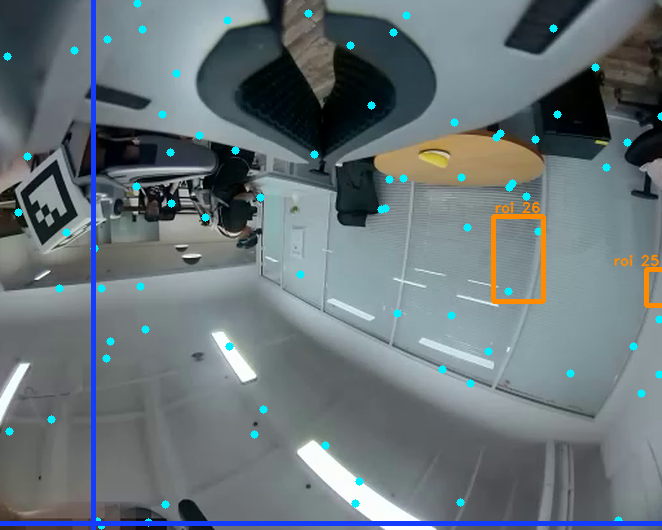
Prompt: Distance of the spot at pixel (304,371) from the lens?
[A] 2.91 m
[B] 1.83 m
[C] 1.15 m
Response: [A] 2.91 m

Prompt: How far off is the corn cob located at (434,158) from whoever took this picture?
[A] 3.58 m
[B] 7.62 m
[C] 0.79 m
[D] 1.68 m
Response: [C] 0.79 m

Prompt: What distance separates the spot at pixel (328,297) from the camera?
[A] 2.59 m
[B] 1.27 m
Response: [A] 2.59 m

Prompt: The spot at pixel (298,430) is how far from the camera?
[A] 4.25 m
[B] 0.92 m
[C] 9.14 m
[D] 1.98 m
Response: [D] 1.98 m

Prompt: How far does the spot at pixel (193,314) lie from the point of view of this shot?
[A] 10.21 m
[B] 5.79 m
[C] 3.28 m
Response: [C] 3.28 m

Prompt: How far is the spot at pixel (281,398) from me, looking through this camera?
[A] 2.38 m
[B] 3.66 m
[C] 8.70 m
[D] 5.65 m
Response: [A] 2.38 m

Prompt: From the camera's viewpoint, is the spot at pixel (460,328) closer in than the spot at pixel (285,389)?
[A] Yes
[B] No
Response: [A] Yes

